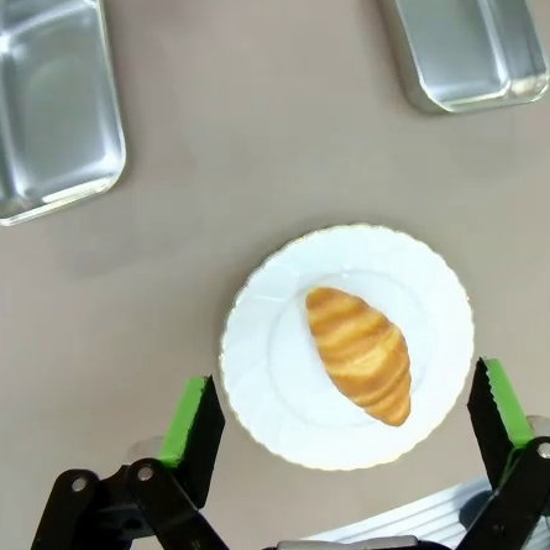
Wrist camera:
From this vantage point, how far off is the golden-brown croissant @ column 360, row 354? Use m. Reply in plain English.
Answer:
Measured from the camera, the golden-brown croissant @ column 360, row 354 is 0.34 m away.
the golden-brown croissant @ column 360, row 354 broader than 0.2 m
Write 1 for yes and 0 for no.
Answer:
0
